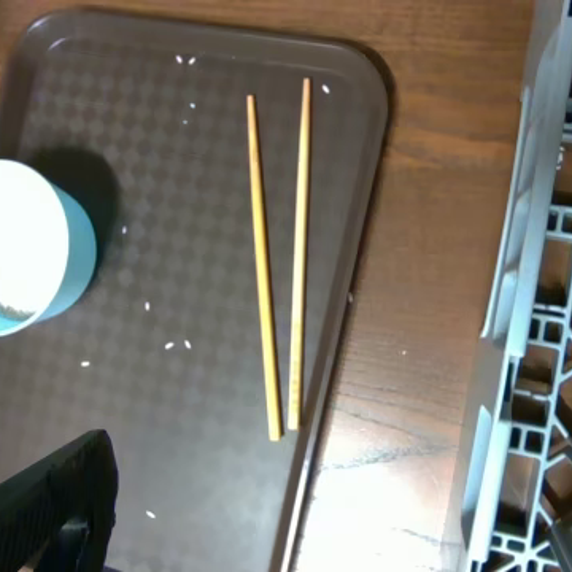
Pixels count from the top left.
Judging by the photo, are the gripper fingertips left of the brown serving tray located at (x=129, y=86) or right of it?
Right.

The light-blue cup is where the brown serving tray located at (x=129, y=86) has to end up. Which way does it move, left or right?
Left.

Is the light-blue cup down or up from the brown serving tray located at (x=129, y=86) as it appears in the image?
Down.

